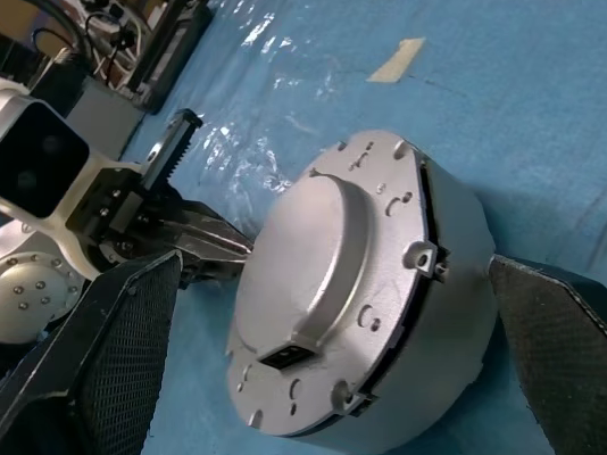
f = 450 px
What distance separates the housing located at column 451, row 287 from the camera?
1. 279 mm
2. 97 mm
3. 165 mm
2.
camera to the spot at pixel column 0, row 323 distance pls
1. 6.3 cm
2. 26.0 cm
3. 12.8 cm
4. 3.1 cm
2.
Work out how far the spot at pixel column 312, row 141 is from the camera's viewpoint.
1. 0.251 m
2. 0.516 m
1.
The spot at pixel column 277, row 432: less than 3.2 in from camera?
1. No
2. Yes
1.
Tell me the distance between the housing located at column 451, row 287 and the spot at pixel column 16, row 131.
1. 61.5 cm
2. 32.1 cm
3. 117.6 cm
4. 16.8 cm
4.
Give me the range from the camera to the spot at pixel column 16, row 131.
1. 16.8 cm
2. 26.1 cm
1.
